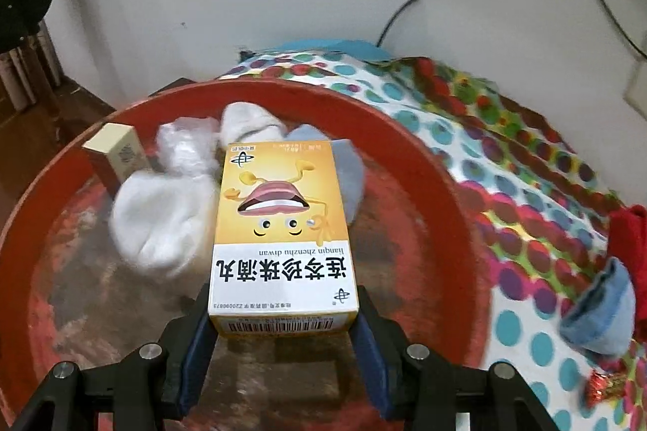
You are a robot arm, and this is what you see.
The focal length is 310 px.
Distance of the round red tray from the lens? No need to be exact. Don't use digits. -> Seven inches.
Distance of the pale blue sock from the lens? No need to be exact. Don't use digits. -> Seven inches.
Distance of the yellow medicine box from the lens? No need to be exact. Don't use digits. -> Four inches.
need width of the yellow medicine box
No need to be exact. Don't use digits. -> Two inches.
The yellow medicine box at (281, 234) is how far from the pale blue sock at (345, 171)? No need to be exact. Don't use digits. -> Three inches.
